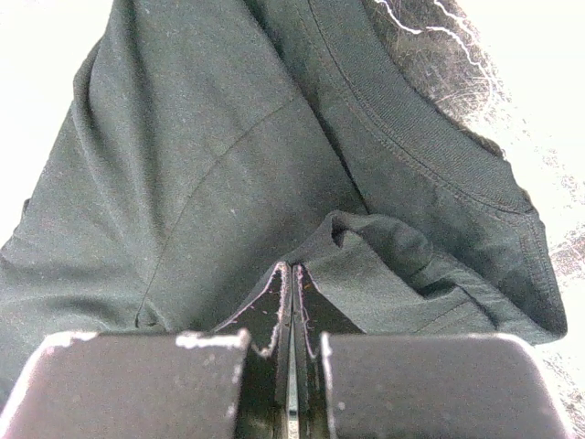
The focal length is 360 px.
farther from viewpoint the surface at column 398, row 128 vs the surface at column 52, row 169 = the surface at column 52, row 169
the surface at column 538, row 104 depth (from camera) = 152 millimeters
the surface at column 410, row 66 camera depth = 159 millimeters
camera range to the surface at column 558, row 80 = 146 millimeters
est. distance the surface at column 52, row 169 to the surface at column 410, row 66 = 248 millimeters
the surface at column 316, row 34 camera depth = 164 millimeters
